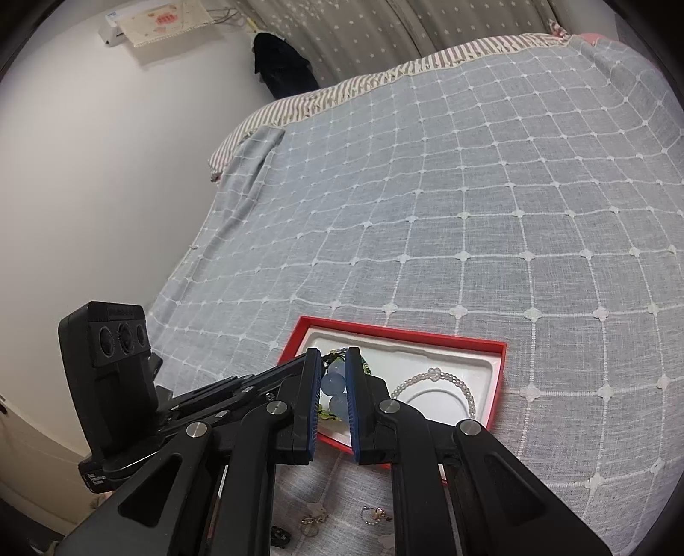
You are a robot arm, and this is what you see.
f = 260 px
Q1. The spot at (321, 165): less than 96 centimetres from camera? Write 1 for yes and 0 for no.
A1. 1

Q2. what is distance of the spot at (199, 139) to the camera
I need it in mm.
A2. Maybe 1567 millimetres.

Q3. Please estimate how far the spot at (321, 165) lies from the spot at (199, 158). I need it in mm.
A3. Best guess: 1476 millimetres.

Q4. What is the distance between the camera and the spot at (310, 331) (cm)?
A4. Approximately 24.4 centimetres.

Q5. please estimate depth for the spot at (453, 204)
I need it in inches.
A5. Around 12.5 inches.

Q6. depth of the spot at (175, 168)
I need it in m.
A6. 1.463 metres.

